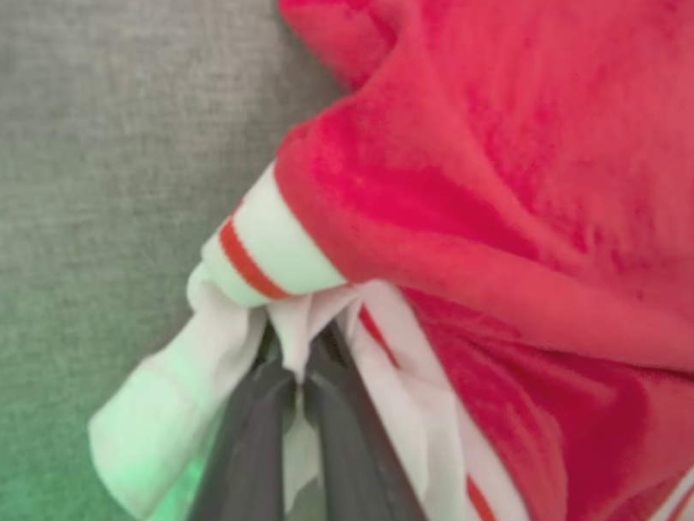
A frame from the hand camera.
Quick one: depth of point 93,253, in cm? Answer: 7.2 cm
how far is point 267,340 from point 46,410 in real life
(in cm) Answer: 4.3 cm
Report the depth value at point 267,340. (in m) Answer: 0.084 m
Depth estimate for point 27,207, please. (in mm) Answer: 66 mm
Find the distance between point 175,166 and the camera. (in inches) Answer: 2.9 in
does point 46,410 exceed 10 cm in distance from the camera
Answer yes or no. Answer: No
